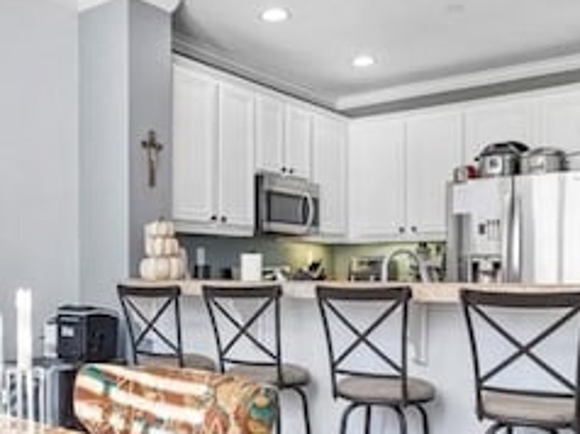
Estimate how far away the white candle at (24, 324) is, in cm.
123.3
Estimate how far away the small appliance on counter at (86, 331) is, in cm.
349.4
